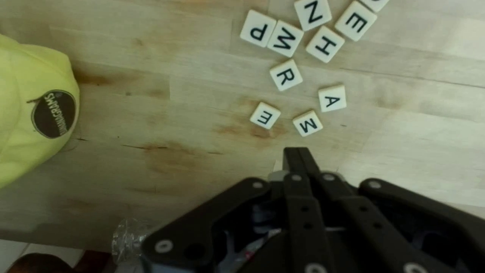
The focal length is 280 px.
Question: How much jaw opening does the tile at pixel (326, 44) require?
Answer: 1.9 centimetres

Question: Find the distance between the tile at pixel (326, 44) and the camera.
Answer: 18.2 centimetres

